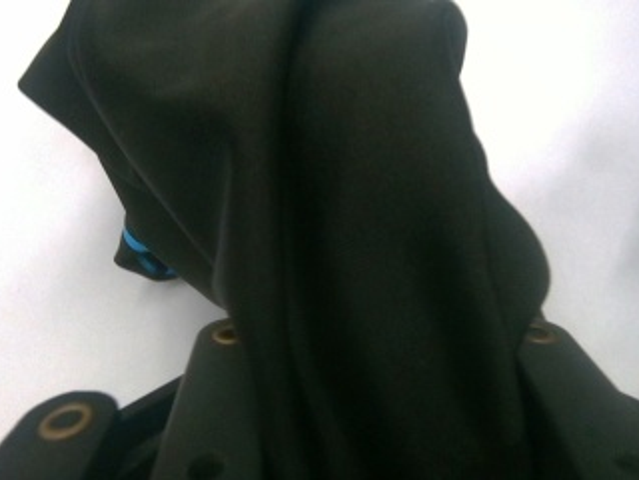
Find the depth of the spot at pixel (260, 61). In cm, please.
7.2 centimetres.
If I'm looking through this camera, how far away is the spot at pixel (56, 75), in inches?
3.5 inches.
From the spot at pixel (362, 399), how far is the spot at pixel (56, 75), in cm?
8.9 centimetres.
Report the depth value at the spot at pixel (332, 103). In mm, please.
72 millimetres.
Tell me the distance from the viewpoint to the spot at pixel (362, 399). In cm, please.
6.8 centimetres.
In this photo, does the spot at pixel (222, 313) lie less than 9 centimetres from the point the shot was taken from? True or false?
False.
